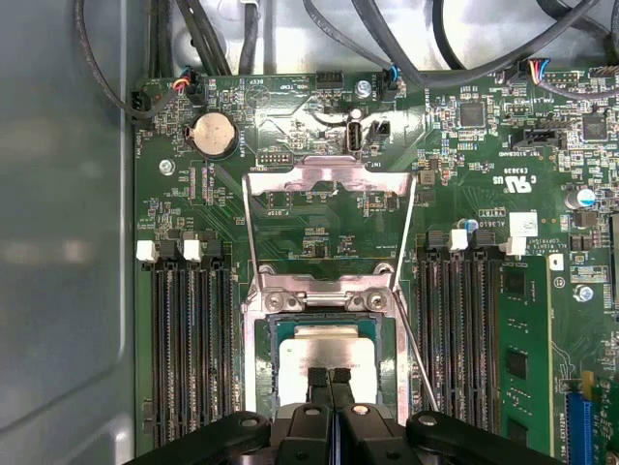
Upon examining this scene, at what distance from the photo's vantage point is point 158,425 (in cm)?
17.7

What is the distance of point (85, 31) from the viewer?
0.476 feet

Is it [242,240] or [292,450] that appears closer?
[292,450]

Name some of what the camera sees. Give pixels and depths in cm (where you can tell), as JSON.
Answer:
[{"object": "cpu cover", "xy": [329, 181], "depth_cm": 18.0}, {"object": "thin wire locking lever", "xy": [419, 361]}, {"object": "grey wall", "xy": [59, 243], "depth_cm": 13.3}]

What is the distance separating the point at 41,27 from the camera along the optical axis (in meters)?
0.126

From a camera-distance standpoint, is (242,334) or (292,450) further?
(242,334)

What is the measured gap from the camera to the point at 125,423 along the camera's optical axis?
174 millimetres

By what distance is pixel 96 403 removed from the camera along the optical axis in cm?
15.3

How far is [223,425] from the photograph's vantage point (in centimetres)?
10.3

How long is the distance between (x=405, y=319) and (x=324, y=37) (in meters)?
0.147

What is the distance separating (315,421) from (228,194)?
0.367 feet

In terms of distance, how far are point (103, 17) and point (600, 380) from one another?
263 millimetres

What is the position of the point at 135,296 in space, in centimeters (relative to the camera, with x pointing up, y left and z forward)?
(-2.8, 8.0, 17.9)

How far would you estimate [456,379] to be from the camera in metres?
0.175

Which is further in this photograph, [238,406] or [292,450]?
[238,406]

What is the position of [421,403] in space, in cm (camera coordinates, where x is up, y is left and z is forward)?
(-7.7, -5.3, 17.6)

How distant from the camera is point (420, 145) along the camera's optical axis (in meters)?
0.182

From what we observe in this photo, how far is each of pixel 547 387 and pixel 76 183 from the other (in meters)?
0.195
